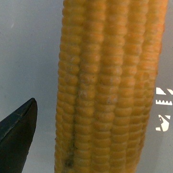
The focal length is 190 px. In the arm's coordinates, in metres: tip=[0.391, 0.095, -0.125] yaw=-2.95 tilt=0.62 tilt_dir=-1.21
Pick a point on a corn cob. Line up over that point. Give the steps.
Corn cob: pixel (109, 42)
Spot straight below the gripper: (114, 106)
Error right in the picture ≈ -0.001 m
Error up in the picture ≈ 0.028 m
Picture right, in the arm's axes = (cos(yaw), sin(yaw)) = (cos(-2.95), sin(-2.95)) = (-0.982, -0.190)
Picture up, in the arm's axes = (-sin(yaw), cos(yaw)) = (0.190, -0.982)
Move = error right * picture right + error up * picture up = -0.001 * (-0.982, -0.190) + 0.028 * (0.190, -0.982) = (0.006, -0.027) m
New position = tip + move = (0.391, 0.095) + (0.006, -0.027) = (0.397, 0.068) m
Length of the move = sqrt(0.006^2 + (-0.027)^2) = 0.028 m
Lined up to begin with (within 0.02 m)? 0.028 >= 0.02, so no
